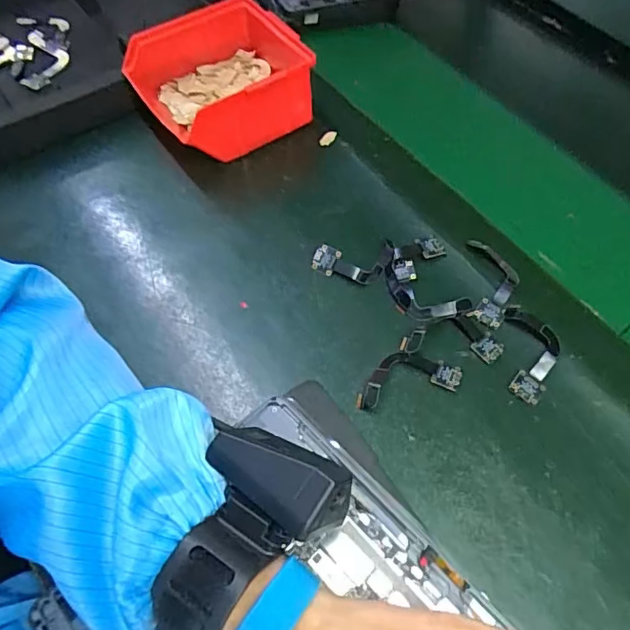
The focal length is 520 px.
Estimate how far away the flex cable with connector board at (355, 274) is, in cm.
41.1
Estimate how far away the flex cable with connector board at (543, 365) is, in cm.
36.8
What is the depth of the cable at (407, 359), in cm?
35.9
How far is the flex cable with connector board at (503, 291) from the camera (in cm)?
40.7
